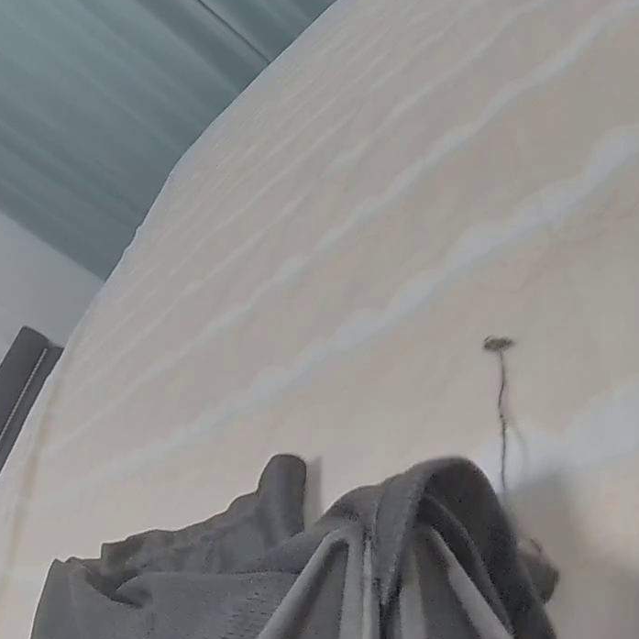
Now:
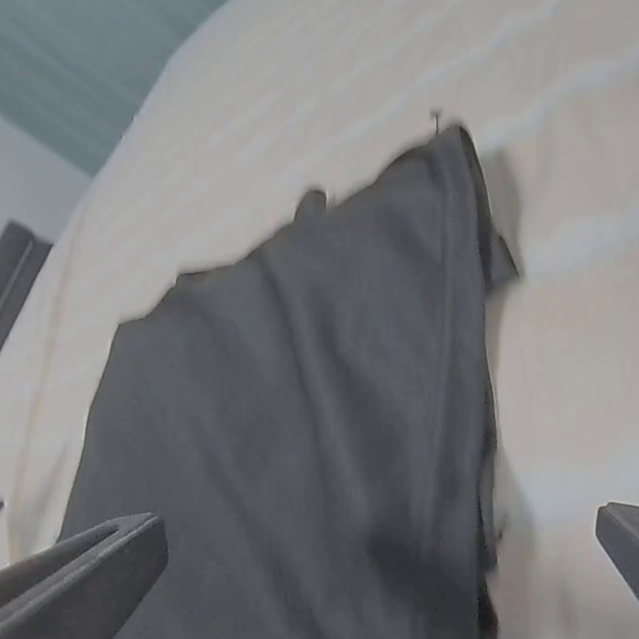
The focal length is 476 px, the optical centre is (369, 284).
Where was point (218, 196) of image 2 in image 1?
[180, 390]
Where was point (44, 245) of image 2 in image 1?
[54, 355]
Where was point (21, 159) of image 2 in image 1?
[34, 263]
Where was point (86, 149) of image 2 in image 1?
[98, 255]
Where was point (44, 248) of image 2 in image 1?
[52, 360]
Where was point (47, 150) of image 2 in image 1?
[60, 255]
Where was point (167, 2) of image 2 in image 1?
[172, 104]
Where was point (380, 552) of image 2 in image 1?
out of view
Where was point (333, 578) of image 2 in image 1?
out of view
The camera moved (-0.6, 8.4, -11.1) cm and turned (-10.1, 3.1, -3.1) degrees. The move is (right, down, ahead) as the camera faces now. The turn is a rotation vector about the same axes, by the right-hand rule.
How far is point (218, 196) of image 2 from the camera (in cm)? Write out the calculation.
Same point in image 1: (180, 390)
Lens distortion: too large to triangulate
Depth by eye ≈ 39.3 cm
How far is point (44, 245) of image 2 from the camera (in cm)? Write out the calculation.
Same point in image 1: (54, 355)
Lens distortion: too large to triangulate
Depth by eye ≈ 212.9 cm
